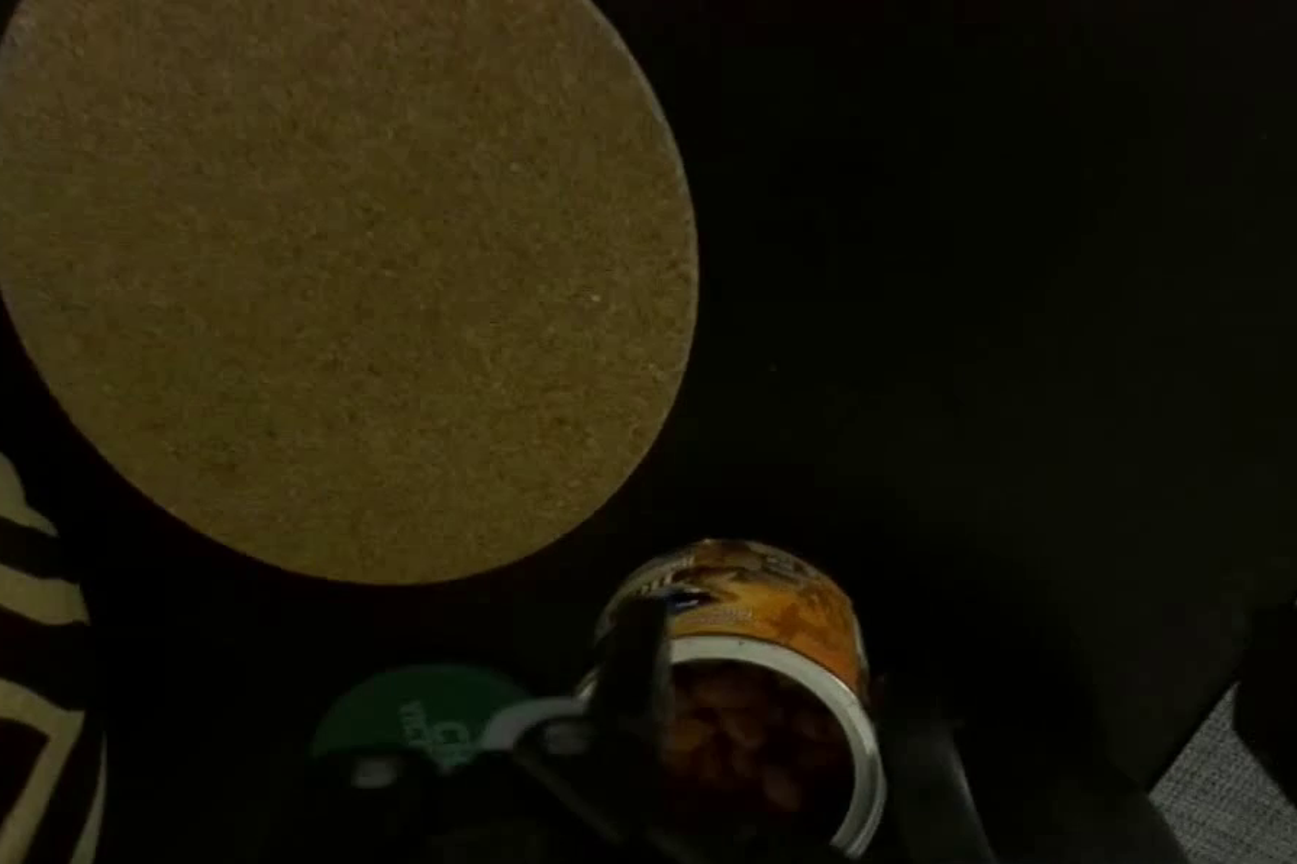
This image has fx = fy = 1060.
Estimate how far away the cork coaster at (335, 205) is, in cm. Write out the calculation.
Real size ≈ 18.4 cm
Edges: (2, 291), (694, 291)
Size in pixels = 694 - 2 = 692 px
Depth = focal length * real size / size in pixels = 1060 * 18.4 / 692 = 28.2 cm
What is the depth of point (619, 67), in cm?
26.0
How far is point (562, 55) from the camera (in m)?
0.259
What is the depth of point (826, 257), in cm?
28.0
